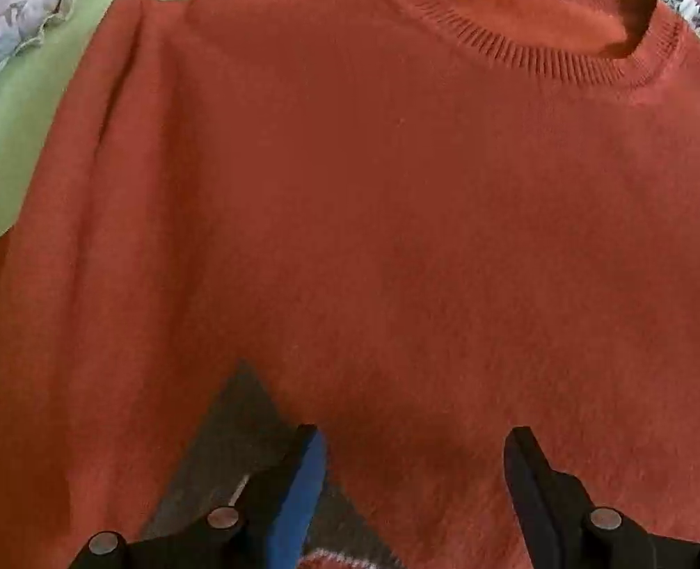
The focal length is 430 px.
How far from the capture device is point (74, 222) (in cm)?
15.1

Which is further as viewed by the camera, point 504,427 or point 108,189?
point 108,189

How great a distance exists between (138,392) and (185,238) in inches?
2.26

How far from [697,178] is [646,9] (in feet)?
0.445

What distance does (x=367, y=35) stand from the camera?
18.8cm

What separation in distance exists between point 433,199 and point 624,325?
85mm

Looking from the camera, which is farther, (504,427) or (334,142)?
(334,142)

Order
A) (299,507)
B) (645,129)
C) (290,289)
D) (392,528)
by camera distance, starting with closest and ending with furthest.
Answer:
1. (299,507)
2. (392,528)
3. (290,289)
4. (645,129)

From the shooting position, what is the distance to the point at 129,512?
112 mm

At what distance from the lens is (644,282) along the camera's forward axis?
0.141 meters

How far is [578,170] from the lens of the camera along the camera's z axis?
0.159 meters

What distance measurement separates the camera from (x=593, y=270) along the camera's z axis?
0.143 m

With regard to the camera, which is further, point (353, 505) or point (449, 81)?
point (449, 81)

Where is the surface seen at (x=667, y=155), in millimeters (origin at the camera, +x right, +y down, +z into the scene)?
(154, -70, 164)

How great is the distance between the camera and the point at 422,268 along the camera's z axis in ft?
0.472

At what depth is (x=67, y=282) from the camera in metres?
0.142

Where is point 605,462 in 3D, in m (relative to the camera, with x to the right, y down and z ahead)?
(0.082, 0.057, 0.113)

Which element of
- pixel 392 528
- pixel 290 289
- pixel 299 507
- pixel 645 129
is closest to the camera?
pixel 299 507

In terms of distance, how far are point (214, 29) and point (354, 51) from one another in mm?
80

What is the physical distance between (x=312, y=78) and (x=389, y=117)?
0.042m

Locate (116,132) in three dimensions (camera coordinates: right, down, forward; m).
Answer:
(-0.109, -0.071, 0.168)

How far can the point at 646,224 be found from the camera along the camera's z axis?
0.493ft

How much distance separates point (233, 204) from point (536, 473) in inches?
5.16
